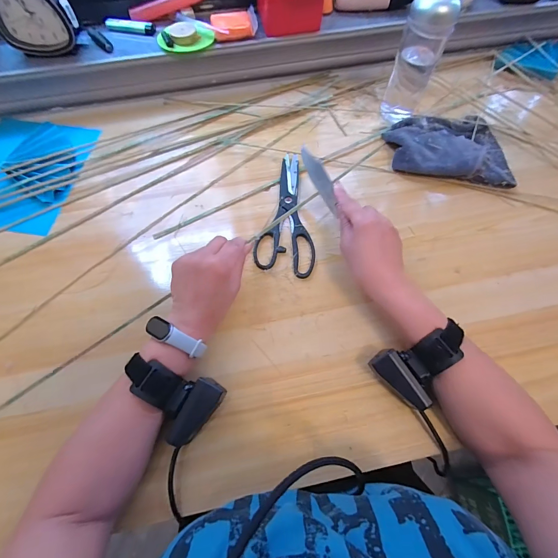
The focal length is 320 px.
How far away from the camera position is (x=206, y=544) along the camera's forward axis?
0.680 feet

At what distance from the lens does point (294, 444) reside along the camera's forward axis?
1.135 ft

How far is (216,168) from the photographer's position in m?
0.499

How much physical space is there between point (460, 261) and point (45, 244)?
0.586 metres

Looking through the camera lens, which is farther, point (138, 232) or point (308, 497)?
point (138, 232)

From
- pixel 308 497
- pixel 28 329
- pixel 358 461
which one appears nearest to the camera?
pixel 308 497

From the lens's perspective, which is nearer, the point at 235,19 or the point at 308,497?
the point at 308,497

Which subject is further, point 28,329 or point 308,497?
point 28,329

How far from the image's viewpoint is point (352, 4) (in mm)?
539

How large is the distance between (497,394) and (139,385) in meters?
0.351

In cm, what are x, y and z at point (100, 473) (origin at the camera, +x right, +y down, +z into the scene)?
(-15.9, 17.3, 28.3)

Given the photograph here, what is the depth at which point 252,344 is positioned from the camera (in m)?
0.398

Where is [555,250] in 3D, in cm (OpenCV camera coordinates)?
(39.2, -4.1, 45.0)

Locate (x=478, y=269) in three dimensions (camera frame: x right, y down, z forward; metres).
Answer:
(0.274, -0.013, 0.437)

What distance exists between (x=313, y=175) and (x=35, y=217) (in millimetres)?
408

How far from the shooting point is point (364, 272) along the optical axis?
0.364 metres

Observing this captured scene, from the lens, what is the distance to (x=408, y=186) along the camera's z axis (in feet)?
1.603

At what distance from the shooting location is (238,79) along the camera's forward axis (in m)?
0.565

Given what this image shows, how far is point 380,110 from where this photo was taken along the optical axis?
54.1cm

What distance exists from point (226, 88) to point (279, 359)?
49.3 centimetres

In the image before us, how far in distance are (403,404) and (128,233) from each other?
429mm

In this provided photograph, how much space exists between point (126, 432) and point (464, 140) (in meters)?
0.592

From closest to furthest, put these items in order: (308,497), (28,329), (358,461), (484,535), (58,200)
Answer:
1. (484,535)
2. (308,497)
3. (358,461)
4. (28,329)
5. (58,200)
